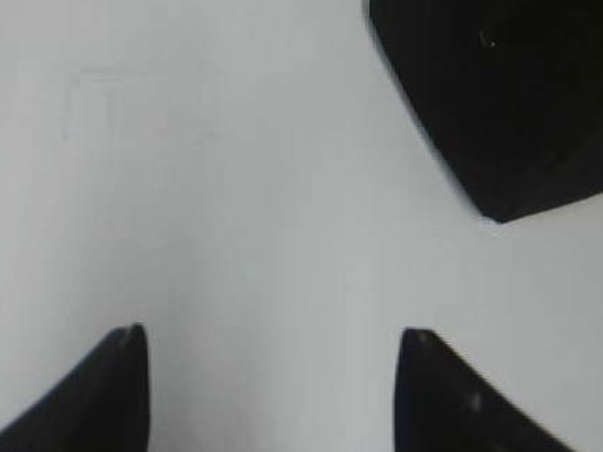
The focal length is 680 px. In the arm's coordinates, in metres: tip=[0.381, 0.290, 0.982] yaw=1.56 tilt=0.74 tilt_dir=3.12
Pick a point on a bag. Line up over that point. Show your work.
Bag: at (534, 36)
Going straight down, the gripper lands at: (261, 434)
Gap right in the picture ≈ 0.100 m
Gap up in the picture ≈ 0.137 m
Picture right, in the arm's axes = (cos(yaw), sin(yaw)) = (cos(1.56), sin(1.56)) = (0.011, 1.000)
Picture up, in the arm's axes = (-sin(yaw), cos(yaw)) = (-1.000, 0.011)
Move = gap right × picture right + gap up × picture up = 0.100 × (0.011, 1.000) + 0.137 × (-1.000, 0.011) = (-0.136, 0.102) m
Goal = tip + move = (0.381, 0.290) + (-0.136, 0.102) = (0.245, 0.392) m
Distance to move = √((-0.136)² + 0.102²) = 0.170 m
Lined up before the move (within 0.02 m)? 0.170 ≥ 0.02, so no
